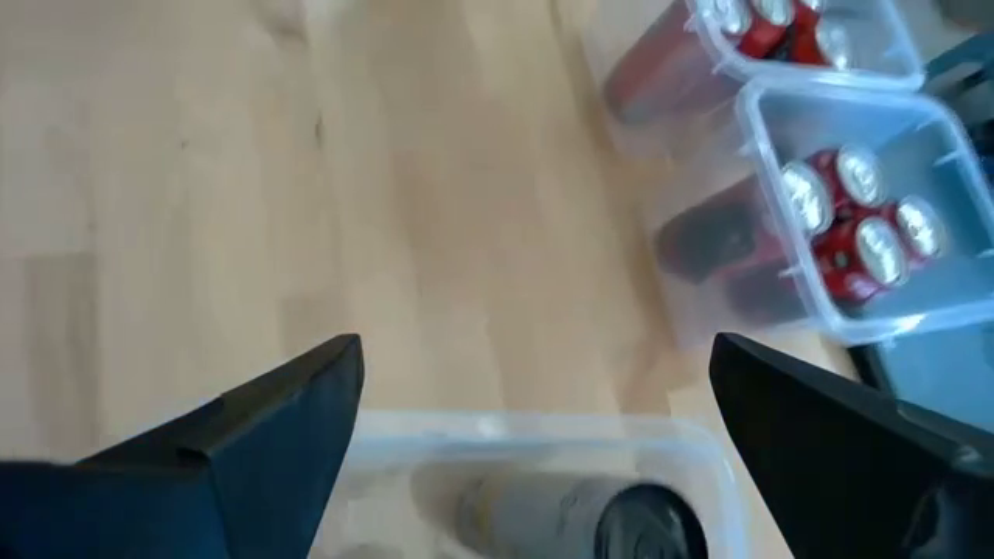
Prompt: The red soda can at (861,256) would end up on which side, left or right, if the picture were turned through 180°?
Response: left

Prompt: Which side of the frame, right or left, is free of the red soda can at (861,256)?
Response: left

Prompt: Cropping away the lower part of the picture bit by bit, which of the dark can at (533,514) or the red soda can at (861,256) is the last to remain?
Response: the red soda can

